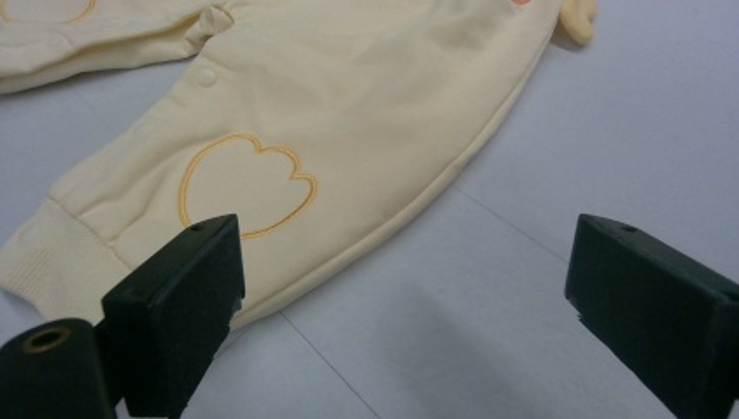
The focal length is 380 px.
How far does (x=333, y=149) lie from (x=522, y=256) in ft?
0.320

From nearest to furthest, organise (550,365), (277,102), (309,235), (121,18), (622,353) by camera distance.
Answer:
(622,353), (550,365), (309,235), (277,102), (121,18)

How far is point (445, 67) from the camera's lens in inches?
7.97

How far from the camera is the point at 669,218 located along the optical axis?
0.167 metres

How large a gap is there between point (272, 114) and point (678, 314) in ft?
0.577

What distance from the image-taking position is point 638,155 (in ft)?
0.612

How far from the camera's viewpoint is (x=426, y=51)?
0.202m

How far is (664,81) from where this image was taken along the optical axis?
214mm

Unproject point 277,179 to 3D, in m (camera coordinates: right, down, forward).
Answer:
(-0.042, -0.014, 0.173)

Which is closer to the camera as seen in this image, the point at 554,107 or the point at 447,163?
the point at 447,163

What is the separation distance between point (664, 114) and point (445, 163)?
0.411 feet

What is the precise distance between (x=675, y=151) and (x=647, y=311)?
6.27 inches

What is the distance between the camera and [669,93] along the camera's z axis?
0.685ft

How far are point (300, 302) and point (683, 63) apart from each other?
25.5 centimetres

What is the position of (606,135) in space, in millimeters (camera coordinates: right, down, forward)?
(121, -38, 193)

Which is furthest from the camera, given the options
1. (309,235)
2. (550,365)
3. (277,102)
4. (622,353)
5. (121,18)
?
(121,18)

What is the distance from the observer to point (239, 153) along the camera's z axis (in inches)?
7.13

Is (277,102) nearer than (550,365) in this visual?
No

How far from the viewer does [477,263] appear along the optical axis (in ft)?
0.519

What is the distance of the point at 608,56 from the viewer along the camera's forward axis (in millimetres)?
227

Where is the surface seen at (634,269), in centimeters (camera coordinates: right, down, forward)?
(5.2, 1.2, 7.4)

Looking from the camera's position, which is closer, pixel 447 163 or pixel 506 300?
pixel 506 300
